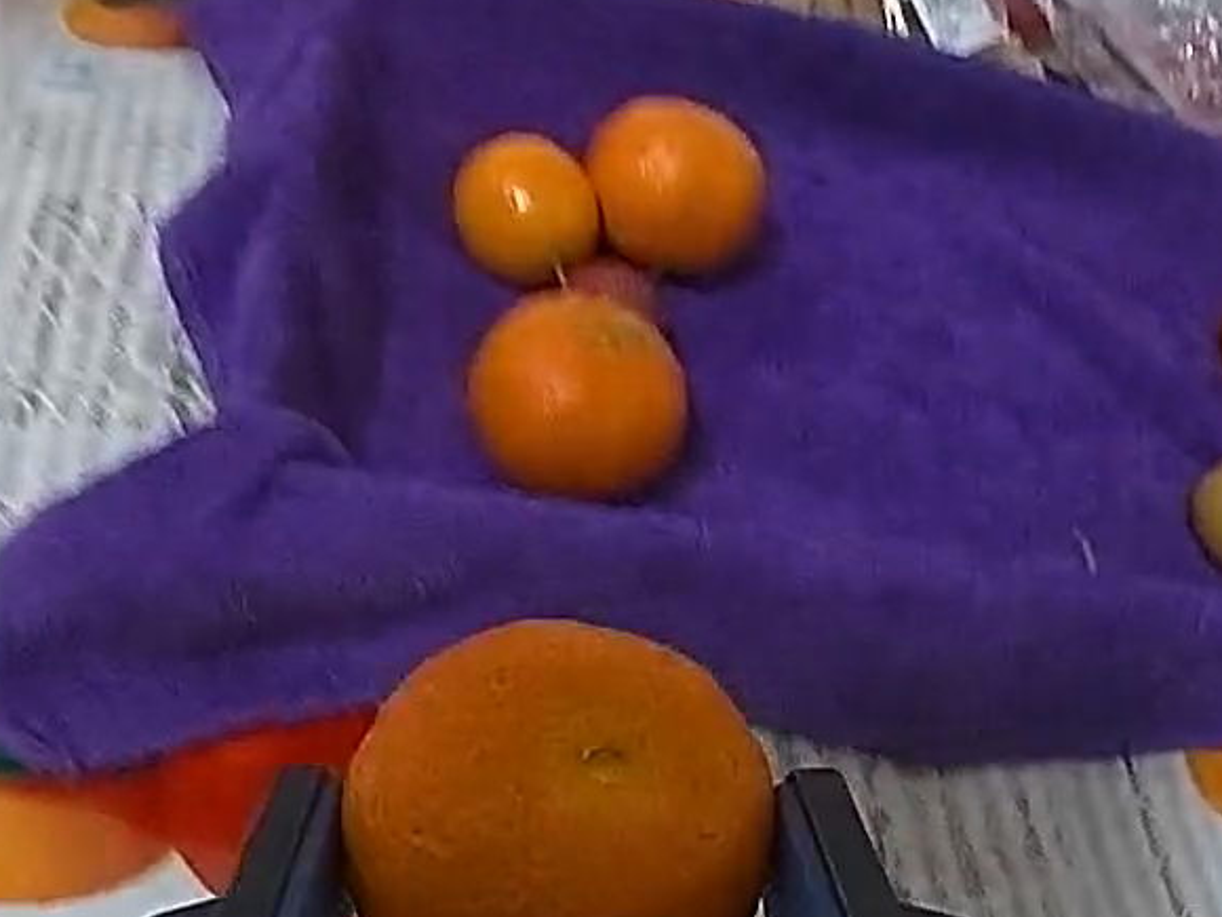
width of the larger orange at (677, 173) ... 4.1 cm
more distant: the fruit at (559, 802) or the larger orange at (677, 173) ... the larger orange
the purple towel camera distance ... 29.7 cm
